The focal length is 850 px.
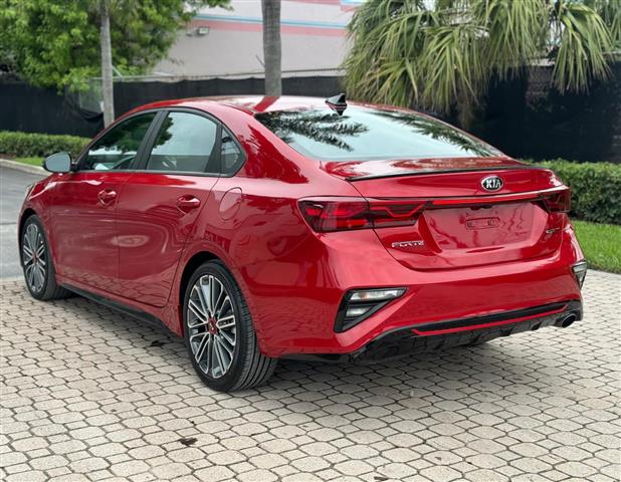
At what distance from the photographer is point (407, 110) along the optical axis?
584cm

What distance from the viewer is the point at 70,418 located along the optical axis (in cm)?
449

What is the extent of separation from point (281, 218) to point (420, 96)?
8158mm

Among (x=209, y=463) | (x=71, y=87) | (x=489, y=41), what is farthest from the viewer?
(x=71, y=87)

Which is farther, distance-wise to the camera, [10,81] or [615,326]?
[10,81]

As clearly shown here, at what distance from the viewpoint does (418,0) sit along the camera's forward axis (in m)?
12.5

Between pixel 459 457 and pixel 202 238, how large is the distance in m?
1.87

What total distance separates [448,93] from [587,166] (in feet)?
6.75

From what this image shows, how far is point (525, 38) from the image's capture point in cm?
1109

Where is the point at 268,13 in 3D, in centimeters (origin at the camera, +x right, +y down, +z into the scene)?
(-62, -340, 1270)

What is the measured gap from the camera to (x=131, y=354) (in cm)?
566

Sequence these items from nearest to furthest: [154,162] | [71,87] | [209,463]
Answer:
1. [209,463]
2. [154,162]
3. [71,87]

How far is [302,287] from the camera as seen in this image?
4238mm

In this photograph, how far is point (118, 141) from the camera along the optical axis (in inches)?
243

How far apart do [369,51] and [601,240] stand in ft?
15.5

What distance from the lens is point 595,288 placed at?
762cm

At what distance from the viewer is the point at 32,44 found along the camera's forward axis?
72.4 ft

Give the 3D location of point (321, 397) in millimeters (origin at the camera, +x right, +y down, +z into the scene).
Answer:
(60, 890, 4844)

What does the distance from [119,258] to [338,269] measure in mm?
2154

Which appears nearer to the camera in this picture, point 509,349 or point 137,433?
point 137,433

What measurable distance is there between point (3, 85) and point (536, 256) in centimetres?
2263

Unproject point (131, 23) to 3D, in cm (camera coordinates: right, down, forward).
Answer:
(-459, -557, 2175)
